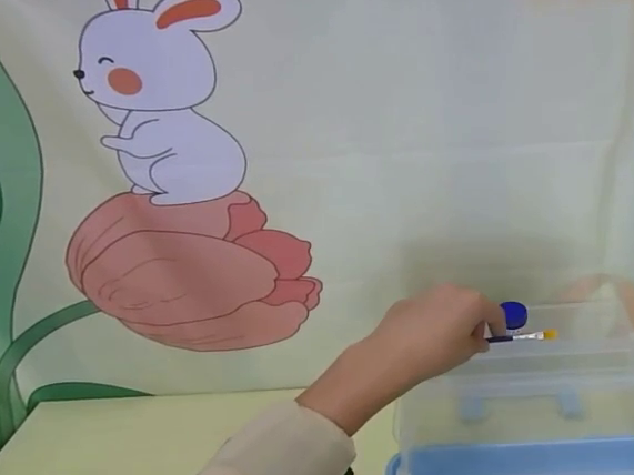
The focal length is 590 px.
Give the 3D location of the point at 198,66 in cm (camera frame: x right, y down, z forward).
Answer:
(-9.1, -15.2, 51.1)

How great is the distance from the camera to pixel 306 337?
0.693 m

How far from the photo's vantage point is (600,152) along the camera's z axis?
50.9 cm

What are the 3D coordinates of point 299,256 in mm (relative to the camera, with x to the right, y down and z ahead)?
(-15, 21, 619)

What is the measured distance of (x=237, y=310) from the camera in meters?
0.678

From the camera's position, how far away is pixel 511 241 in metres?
0.580

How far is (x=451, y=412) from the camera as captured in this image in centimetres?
66.4

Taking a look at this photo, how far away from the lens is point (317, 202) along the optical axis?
577 millimetres

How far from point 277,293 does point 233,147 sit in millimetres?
187

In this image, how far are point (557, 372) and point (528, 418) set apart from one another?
66mm

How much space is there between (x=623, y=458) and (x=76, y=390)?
24.45 inches

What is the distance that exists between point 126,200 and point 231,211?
9.0 cm

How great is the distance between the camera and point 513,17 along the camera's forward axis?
44.6cm

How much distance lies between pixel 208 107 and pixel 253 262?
0.179m

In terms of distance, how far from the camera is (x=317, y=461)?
1.240 feet

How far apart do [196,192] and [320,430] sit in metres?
0.290

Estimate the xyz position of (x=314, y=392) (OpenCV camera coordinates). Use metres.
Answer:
(0.000, 0.113, 0.407)

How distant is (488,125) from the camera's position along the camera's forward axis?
0.503 meters
